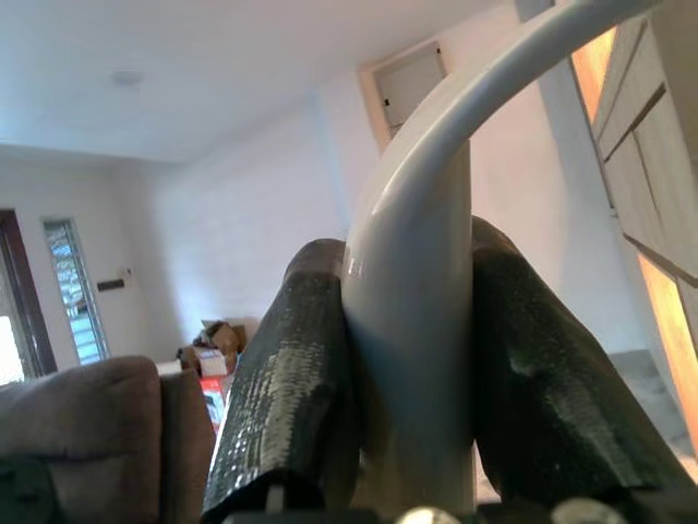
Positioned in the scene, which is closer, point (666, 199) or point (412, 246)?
point (412, 246)

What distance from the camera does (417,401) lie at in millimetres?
69

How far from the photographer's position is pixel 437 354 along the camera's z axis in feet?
0.218

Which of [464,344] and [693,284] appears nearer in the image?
[464,344]

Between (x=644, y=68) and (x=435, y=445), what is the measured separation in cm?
94.9

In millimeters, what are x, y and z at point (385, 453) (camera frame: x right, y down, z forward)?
(6, 32, 71)

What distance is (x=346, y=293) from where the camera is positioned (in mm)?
69

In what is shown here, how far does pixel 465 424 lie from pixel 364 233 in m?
0.035

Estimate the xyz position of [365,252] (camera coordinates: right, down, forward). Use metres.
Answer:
(0.003, 0.000, 0.065)

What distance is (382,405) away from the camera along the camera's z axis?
70 millimetres

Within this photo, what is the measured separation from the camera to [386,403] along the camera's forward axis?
7.0cm

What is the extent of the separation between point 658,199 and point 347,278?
1126 millimetres

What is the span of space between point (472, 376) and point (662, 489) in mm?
42

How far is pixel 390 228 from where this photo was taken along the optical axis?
0.062 m

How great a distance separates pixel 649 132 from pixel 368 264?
1036mm

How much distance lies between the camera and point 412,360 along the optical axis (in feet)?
0.220

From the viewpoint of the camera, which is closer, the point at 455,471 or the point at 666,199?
the point at 455,471

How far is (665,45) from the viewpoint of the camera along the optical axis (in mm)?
659

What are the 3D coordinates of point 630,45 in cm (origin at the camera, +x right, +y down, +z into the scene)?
(52.5, -38.7, 82.2)

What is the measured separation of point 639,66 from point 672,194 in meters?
0.248

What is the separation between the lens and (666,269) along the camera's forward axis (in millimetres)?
1072
